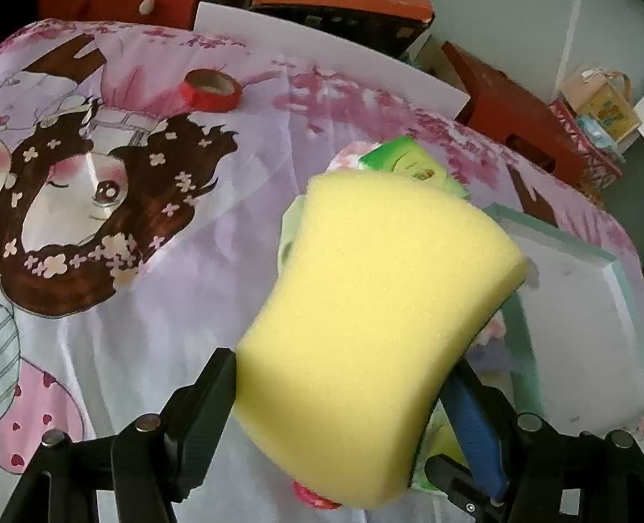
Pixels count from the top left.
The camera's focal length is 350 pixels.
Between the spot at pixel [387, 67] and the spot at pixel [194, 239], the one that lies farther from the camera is the spot at pixel [387, 67].
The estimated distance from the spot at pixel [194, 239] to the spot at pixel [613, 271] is 53.1 cm.
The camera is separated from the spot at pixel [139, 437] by 6.3 cm.
